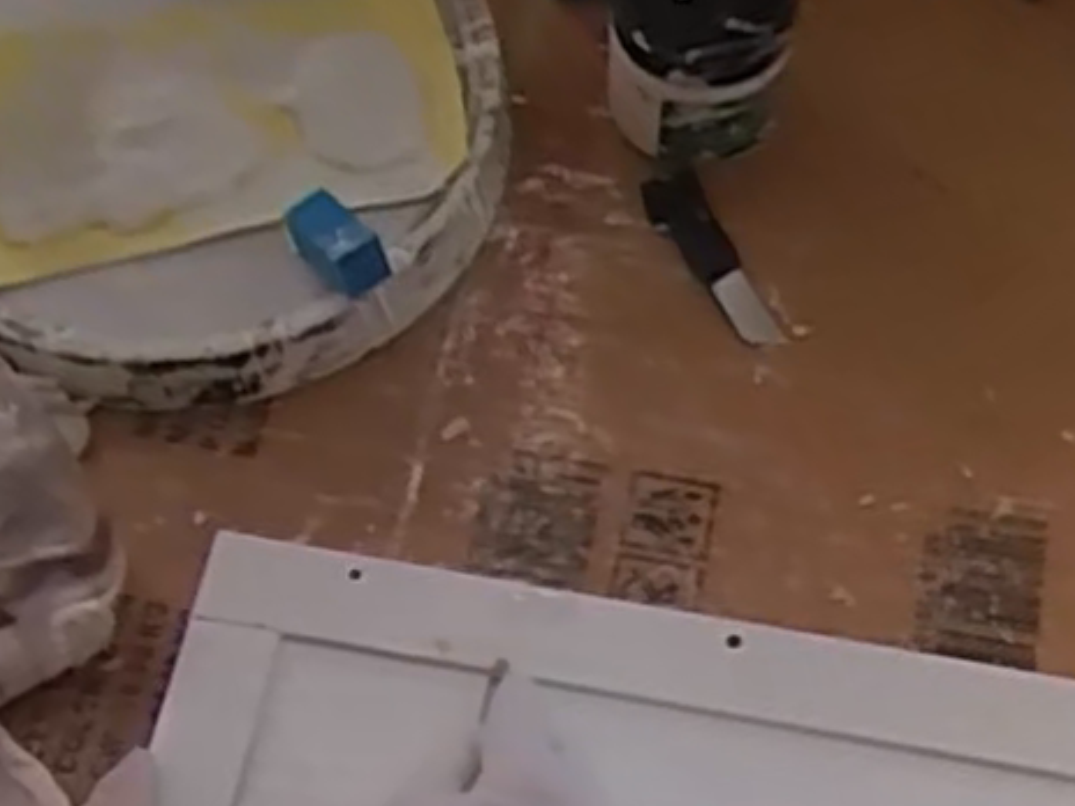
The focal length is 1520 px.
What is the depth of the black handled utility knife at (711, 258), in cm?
71.0
